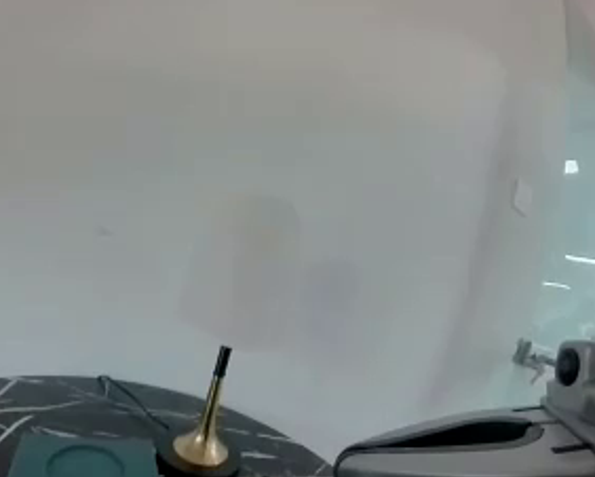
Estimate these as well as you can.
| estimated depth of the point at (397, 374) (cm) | 77.0 |
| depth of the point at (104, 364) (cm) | 53.6 |
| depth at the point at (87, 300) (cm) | 53.3 |
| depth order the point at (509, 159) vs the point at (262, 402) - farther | point at (509, 159) |
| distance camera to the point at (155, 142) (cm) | 58.9 |
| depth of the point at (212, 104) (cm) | 62.6 |
